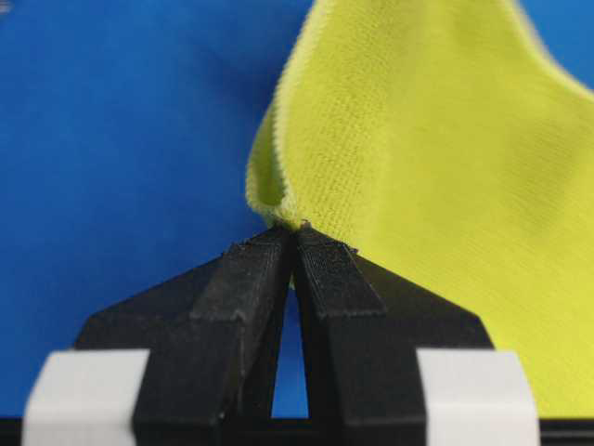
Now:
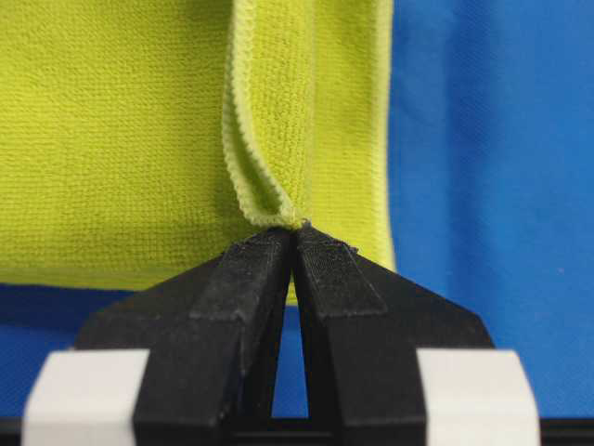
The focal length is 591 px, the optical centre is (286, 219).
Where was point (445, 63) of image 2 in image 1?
out of view
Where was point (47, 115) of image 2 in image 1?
out of view
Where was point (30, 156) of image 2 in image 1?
out of view
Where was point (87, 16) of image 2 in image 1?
out of view
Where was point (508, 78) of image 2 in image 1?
out of view
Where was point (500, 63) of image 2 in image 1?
out of view
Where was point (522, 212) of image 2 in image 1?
out of view
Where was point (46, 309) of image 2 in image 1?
out of view
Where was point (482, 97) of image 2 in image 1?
out of view
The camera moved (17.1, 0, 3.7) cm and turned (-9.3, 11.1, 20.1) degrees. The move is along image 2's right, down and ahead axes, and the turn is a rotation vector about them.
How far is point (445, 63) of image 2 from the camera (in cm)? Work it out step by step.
Match in image 1: out of view, so can't triangulate
Depth by eye: about 20.3 cm
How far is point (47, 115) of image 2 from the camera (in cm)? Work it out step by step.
Match in image 1: out of view, so can't triangulate
Depth by eye: about 18.2 cm
